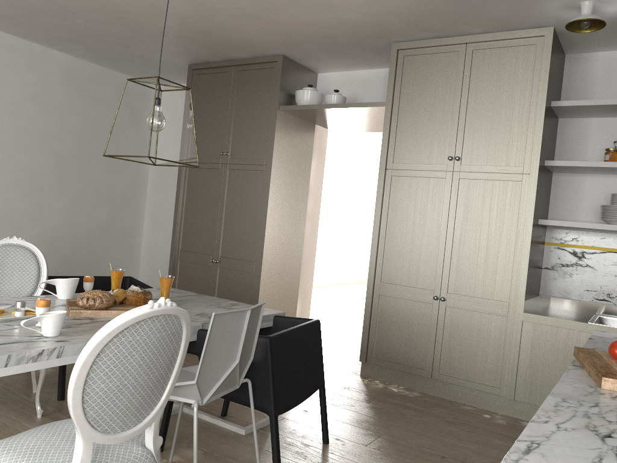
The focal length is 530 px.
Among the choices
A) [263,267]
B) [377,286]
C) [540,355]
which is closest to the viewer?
[540,355]

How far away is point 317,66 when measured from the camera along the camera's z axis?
4488mm

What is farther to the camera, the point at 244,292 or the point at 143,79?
the point at 143,79

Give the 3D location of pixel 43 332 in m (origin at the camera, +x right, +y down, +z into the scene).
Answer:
(-0.91, 0.35, 1.83)

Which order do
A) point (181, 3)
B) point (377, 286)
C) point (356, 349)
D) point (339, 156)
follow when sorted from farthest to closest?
point (339, 156) → point (356, 349) → point (377, 286) → point (181, 3)

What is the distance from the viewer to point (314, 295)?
7814mm

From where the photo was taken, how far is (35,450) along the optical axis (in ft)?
4.67

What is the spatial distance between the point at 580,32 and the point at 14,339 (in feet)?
10.2

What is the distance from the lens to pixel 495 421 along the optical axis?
316 centimetres

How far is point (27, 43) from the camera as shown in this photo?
4605 millimetres

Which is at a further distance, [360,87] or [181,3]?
[360,87]

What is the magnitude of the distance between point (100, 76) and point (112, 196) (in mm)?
1177

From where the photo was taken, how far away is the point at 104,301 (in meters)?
2.22

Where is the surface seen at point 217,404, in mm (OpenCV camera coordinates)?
(-506, 963, 2982)

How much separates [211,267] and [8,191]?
1865 millimetres

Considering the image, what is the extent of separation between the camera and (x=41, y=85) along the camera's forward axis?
15.6 feet

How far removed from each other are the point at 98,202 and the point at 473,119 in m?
3.71

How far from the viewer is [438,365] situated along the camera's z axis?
3508mm

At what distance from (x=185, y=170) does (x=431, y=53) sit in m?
2.37

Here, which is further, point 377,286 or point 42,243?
point 42,243

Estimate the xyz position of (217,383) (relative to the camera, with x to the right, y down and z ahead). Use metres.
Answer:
(-0.31, 0.53, 1.85)

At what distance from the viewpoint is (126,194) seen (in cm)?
561

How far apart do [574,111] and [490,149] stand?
61cm
